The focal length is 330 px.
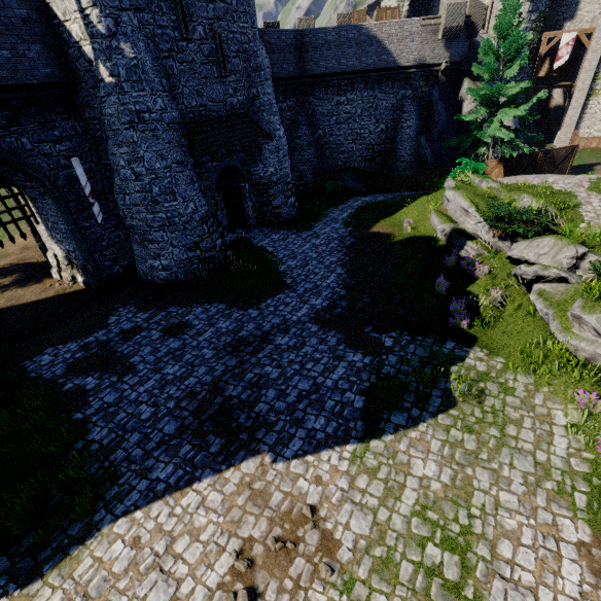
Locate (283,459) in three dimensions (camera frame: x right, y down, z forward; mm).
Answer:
(-409, 3814, 7751)

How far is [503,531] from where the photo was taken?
621 cm

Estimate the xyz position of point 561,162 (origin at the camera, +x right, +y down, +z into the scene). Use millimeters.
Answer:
(18247, -9639, 23500)

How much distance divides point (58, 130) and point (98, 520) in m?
15.0

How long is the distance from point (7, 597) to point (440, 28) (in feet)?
108

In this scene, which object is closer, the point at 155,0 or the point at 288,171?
the point at 155,0

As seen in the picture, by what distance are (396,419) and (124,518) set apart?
6.71 meters

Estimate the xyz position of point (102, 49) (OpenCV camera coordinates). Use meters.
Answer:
(-7.31, -9.22, 12.41)

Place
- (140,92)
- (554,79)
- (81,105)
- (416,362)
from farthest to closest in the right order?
(554,79) → (81,105) → (140,92) → (416,362)

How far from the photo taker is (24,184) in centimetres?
1501

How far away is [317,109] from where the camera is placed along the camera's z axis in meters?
25.9

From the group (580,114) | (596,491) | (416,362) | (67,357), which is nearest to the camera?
(596,491)

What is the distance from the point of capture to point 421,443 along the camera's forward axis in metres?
7.86

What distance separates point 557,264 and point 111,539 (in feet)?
46.4

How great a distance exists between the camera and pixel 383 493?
695 centimetres

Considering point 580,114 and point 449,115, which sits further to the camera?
point 580,114

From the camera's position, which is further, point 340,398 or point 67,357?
point 67,357

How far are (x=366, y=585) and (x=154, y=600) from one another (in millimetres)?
3794

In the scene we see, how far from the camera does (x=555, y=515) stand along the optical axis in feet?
20.9

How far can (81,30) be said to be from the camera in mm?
12406

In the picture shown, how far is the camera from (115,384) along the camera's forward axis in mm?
10810

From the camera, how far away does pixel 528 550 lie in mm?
5934

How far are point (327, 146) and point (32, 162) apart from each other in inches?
801
